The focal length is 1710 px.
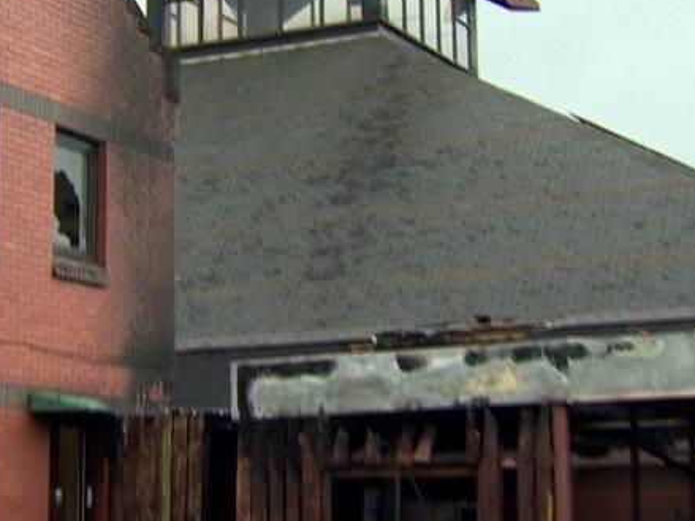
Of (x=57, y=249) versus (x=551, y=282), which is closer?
(x=57, y=249)

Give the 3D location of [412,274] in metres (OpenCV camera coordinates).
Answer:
(0.98, 0.21, 25.94)

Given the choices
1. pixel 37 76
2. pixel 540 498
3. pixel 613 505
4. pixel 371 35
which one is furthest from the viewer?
pixel 371 35

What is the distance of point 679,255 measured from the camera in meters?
24.0

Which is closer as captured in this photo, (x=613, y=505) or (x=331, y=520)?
(x=331, y=520)

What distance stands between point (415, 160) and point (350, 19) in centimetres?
552

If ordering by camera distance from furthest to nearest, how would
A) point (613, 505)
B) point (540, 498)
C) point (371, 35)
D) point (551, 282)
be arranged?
point (371, 35)
point (551, 282)
point (613, 505)
point (540, 498)

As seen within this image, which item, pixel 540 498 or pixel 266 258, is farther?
pixel 266 258

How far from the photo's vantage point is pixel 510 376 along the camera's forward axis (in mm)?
13685

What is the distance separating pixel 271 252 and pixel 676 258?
22.1ft

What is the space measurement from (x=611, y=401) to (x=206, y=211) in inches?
644

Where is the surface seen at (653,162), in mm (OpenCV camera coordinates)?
(4715, -1516, 26371)

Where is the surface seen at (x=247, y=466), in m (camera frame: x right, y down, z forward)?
(-0.88, 1.82, 15.14)

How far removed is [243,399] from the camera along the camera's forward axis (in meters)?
15.2

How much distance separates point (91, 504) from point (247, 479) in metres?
2.40

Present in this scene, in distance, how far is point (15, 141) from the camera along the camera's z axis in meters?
15.7

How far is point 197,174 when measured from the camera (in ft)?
99.3

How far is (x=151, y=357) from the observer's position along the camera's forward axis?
1775 cm

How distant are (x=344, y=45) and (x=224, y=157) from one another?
408 centimetres

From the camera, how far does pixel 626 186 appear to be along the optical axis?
85.0ft

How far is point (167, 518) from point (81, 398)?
1.40 metres

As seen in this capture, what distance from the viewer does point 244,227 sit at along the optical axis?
92.8ft

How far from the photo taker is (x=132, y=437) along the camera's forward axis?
16520 millimetres
